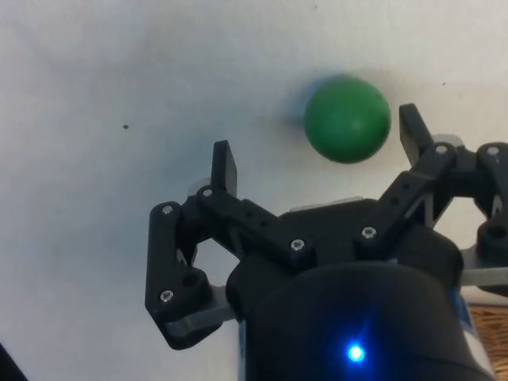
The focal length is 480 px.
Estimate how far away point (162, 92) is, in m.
0.263
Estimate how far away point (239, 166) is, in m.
0.296
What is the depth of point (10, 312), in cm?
41.0
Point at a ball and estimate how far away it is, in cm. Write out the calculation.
Position in the image: (347, 120)
Opposite edges: (305, 104), (388, 136)
Size in the image = sqrt((388 - 305)**2 + (136 - 104)**2) = 89 px
Actual size ~ 4.4 cm
Distance = focal length * actual size / size in the image = 480 * 4.4 / 89 = 23.7 cm
